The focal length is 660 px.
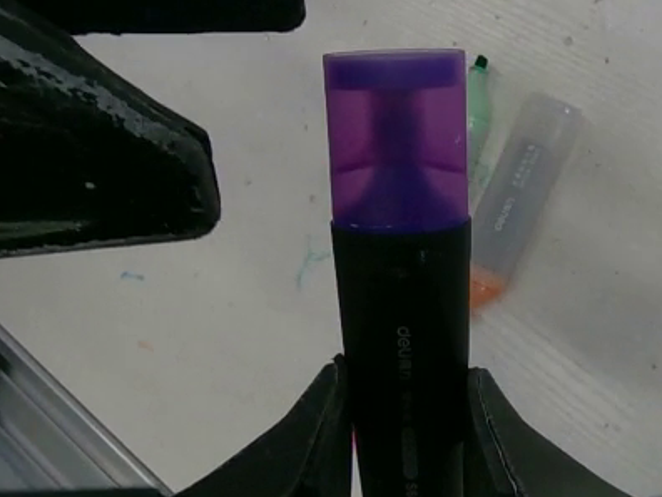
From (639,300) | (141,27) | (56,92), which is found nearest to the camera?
(56,92)

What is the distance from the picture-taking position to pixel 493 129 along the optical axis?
270 millimetres

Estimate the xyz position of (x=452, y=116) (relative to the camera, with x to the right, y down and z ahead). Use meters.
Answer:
(0.022, -0.024, 0.117)

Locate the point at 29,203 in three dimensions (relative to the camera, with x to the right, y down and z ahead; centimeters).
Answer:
(-3.2, -0.5, 7.4)

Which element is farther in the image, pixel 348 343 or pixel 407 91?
pixel 348 343

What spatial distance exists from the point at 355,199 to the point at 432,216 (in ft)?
0.048

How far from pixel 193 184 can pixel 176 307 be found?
288mm

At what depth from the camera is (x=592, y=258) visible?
25.2 cm

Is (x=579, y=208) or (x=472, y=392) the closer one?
(x=472, y=392)

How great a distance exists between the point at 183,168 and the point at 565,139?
8.22 inches

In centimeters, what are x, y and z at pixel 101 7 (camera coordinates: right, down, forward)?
(-4.1, -4.4, 12.7)

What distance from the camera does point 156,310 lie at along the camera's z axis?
0.358 meters

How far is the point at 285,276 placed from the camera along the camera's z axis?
1.051 ft

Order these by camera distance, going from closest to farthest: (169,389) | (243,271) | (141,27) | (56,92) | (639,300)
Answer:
1. (56,92)
2. (141,27)
3. (639,300)
4. (243,271)
5. (169,389)

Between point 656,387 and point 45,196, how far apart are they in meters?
0.236

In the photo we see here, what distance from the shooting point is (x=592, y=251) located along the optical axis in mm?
251

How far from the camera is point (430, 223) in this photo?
0.398 ft

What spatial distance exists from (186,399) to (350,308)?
0.794ft

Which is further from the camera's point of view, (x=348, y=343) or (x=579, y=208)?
(x=579, y=208)

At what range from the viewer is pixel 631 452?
245mm

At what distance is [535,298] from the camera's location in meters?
0.262

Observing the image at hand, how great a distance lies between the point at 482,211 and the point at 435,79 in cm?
15.6

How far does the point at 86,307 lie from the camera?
1.253ft
